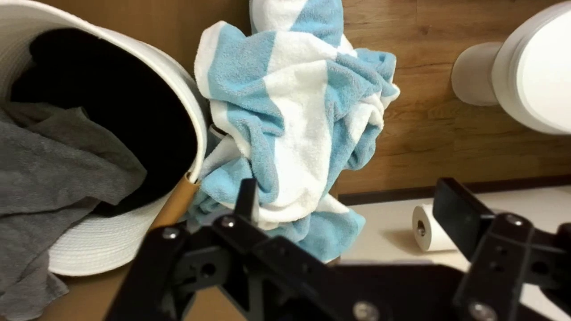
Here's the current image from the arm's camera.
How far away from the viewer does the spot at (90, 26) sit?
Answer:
0.405 meters
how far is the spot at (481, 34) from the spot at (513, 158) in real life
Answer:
0.527 meters
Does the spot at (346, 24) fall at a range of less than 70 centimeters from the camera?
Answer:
no
